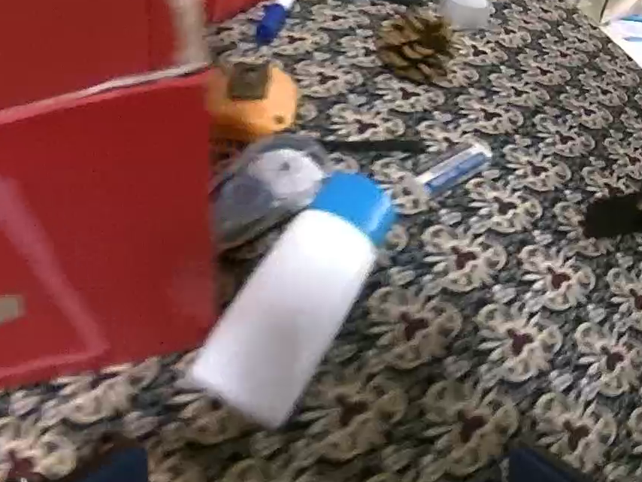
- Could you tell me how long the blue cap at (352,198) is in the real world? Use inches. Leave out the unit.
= 1.4
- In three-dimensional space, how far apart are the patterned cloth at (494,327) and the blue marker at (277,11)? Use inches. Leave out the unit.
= 10.5
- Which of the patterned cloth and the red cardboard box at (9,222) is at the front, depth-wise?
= red cardboard box
